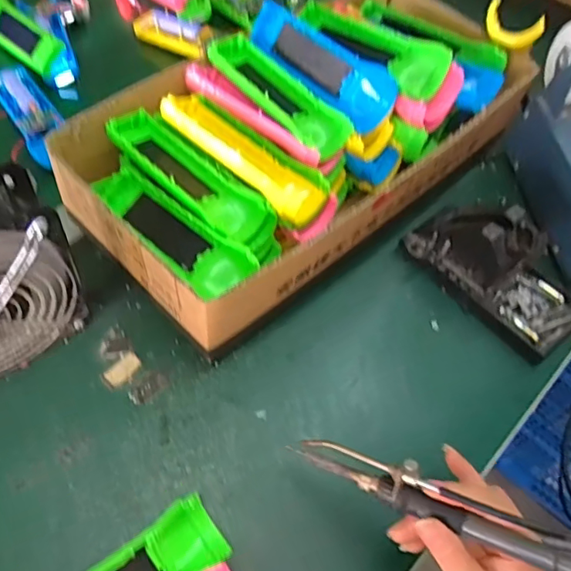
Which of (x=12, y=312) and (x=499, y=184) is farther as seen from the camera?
(x=499, y=184)

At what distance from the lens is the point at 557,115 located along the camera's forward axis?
54.8 centimetres

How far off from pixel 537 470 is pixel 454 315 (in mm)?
739

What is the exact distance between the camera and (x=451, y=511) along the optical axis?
0.323 metres

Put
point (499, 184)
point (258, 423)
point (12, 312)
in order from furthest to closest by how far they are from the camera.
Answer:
1. point (499, 184)
2. point (258, 423)
3. point (12, 312)

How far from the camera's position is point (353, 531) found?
0.397 metres

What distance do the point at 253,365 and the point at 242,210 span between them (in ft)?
0.420

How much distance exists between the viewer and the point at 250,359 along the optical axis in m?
0.453

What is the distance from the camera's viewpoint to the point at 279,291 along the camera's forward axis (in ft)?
1.427

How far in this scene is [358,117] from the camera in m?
0.516

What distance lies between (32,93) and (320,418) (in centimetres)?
44.9

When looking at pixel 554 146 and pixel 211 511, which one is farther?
pixel 554 146

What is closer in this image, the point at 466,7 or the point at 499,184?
the point at 499,184

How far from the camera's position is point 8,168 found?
1.162 ft

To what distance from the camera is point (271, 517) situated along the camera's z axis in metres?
0.391

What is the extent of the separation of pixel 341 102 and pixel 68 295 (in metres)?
0.302

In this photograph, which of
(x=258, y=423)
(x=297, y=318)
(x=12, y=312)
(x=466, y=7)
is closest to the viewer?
(x=12, y=312)

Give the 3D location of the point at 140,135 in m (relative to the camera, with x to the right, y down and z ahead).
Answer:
(-0.129, -0.131, 0.483)

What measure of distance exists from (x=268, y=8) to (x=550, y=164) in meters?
0.301

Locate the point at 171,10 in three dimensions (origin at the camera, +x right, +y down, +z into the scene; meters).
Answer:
(-0.136, -0.323, 0.663)

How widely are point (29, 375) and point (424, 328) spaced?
1.106 ft

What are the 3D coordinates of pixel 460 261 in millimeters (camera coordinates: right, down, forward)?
(153, -19, 500)

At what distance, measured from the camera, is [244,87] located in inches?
19.72
